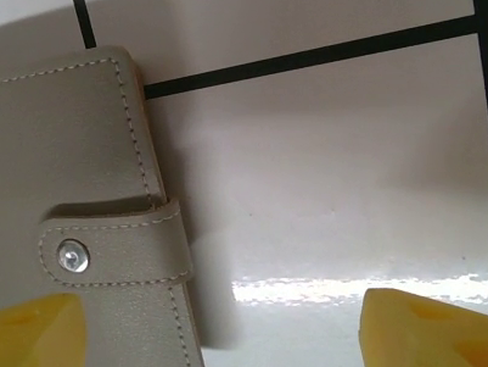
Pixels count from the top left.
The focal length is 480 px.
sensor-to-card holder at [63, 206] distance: 5.2 inches
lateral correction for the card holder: left
